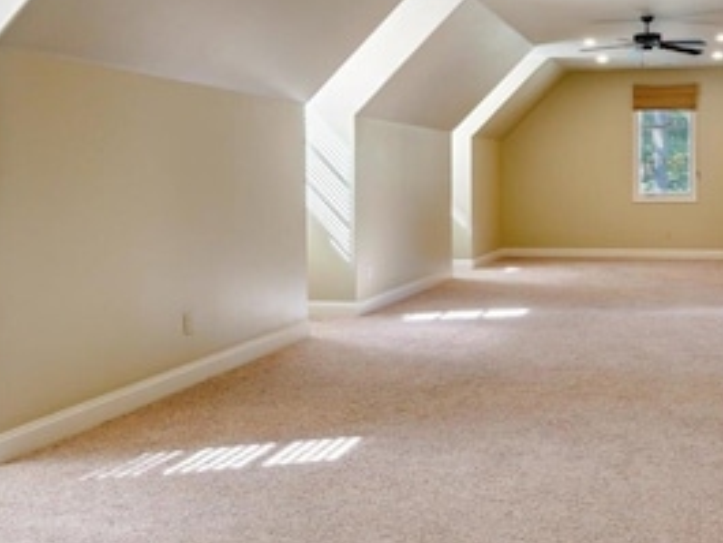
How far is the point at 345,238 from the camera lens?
8.38 m

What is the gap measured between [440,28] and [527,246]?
6969mm

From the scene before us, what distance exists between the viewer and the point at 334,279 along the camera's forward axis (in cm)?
846

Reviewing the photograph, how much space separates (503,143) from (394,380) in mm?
8944

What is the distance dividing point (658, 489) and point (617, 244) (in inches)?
420

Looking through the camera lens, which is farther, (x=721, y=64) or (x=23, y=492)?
(x=721, y=64)

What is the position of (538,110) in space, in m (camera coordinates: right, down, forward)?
(2.58, -2.35, 14.03)

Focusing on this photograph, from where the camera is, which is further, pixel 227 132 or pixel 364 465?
pixel 227 132

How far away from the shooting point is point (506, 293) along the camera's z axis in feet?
32.9

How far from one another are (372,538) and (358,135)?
5.34m

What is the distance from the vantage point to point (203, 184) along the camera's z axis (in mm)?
5759

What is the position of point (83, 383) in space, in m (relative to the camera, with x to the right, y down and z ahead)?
(-1.31, 0.51, 4.79)

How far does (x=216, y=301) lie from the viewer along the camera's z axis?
602cm

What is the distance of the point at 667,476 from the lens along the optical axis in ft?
12.9

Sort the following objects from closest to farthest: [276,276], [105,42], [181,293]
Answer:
[105,42] < [181,293] < [276,276]

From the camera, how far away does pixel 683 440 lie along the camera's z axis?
4.44 m

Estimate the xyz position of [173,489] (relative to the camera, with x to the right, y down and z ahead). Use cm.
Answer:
(-71, 82, 388)

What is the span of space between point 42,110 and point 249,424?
1.75 meters

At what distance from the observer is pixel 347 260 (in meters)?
8.41

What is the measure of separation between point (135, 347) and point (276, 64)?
213 cm

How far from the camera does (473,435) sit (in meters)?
4.60

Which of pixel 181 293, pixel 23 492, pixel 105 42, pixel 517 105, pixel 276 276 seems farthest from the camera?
pixel 517 105
